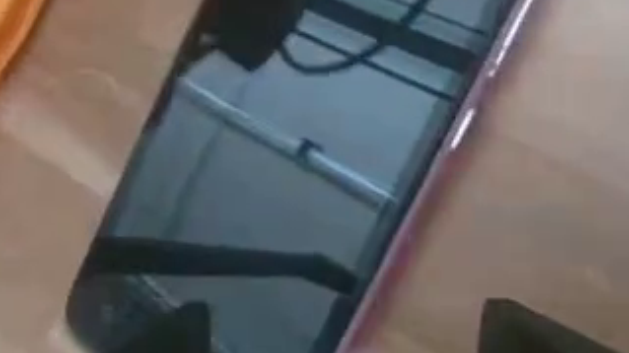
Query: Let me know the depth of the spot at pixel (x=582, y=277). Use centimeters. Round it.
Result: 12 cm
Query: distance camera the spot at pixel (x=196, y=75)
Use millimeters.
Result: 157 mm
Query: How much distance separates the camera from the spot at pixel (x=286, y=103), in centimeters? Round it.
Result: 14 cm
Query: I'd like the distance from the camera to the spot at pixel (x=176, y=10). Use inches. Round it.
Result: 7 in
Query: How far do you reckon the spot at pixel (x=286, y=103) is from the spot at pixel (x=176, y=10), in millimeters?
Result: 46 mm
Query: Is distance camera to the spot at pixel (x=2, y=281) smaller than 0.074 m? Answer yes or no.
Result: no
